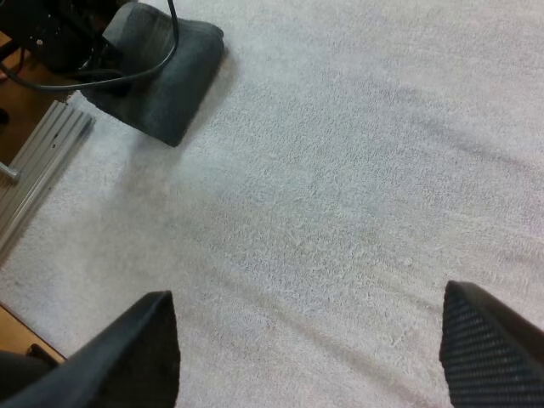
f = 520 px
Question: Which one's further back, the spot at pixel (269, 390) or the folded towel at (174, 89)?
Answer: the folded towel at (174, 89)

Question: distance camera the spot at pixel (432, 317)
Give it in mm.
Answer: roughly 441 mm

Question: How far is the folded towel at (174, 89) away from the spot at pixel (201, 184) in mm?
Answer: roughly 115 mm

Question: What's the camera's distance to the spot at pixel (416, 46) in mm?
Answer: roughly 546 mm

Question: Tell me how far into the scene the spot at pixel (295, 252) sits, measured from the camera. Give it in mm.
Answer: roughly 503 mm

Question: Does the spot at pixel (201, 184) sit beyond the 800 mm mark from the camera? (Y/N)
Answer: N

Question: How far is the spot at pixel (107, 238) from where the picture was taken in mm?
Answer: roughly 597 mm

Question: How much is the distance from the spot at pixel (295, 252) to the spot at pixel (416, 46) in mm?
Answer: roughly 252 mm

